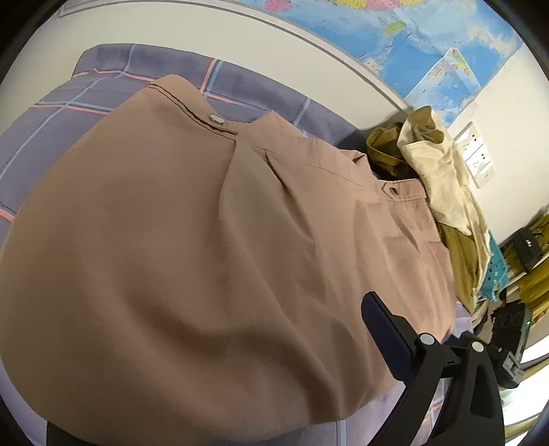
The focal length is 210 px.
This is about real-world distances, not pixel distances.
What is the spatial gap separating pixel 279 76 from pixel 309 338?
35.5 cm

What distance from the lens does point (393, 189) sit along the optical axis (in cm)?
27.7

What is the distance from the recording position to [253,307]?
89mm

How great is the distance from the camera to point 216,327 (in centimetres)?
8.0

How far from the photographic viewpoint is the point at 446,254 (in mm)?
254

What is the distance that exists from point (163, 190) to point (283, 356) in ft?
0.34

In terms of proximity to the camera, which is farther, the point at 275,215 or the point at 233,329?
the point at 275,215

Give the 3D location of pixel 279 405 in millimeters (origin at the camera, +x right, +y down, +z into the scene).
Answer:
(2, 79, 74)

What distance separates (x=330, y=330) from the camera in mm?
105

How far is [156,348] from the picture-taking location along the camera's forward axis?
6.6 cm

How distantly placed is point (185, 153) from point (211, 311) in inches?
3.79

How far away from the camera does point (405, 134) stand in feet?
0.90

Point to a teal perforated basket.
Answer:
(494, 274)

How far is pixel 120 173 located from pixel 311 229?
0.12 m

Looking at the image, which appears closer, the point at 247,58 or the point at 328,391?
the point at 328,391

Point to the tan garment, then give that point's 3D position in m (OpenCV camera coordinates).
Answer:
[206, 257], at (-0.032, 0.011, 0.095)

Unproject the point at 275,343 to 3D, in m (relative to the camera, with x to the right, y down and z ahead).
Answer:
(0.000, 0.049, 0.085)

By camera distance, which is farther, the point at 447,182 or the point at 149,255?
the point at 447,182

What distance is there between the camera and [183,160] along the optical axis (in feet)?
0.38
